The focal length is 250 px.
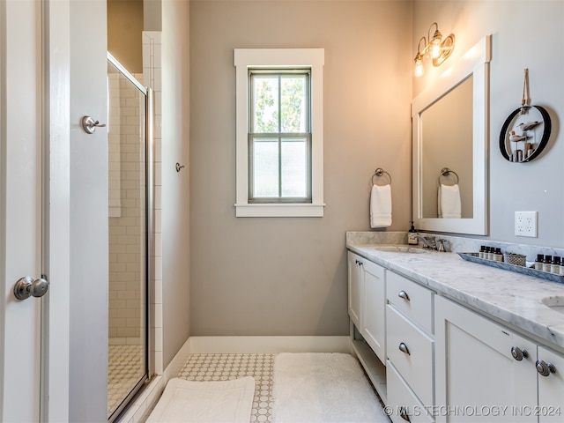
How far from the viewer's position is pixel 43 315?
2.31ft

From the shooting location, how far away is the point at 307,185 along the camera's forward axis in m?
2.18

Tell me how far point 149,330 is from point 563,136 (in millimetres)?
2264

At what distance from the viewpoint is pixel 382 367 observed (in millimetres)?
1675

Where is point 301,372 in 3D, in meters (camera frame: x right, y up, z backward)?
(0.14, -1.13, -1.77)

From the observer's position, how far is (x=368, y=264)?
1.58 meters

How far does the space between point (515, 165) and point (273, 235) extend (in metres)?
1.56

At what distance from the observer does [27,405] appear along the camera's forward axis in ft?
2.16

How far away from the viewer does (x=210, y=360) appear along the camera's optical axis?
1.96 metres

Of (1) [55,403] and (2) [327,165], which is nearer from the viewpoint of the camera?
(1) [55,403]

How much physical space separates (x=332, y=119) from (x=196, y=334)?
2.12m

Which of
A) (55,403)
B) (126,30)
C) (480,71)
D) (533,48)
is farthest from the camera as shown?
(126,30)

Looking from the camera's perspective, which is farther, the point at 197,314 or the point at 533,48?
the point at 197,314

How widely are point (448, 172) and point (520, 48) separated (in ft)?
2.38

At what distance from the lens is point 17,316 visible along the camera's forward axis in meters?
0.64

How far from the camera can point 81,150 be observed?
92 cm

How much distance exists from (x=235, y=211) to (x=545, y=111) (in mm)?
1867

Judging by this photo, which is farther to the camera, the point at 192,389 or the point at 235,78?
the point at 235,78

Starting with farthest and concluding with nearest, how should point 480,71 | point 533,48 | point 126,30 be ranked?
point 126,30 > point 480,71 > point 533,48

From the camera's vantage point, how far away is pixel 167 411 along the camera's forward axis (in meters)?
1.41

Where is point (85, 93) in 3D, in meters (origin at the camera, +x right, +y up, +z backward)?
(-0.73, 0.44, -0.94)

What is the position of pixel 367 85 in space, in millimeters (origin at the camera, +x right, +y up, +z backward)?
(720, 1060, -2115)

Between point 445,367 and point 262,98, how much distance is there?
7.06 feet
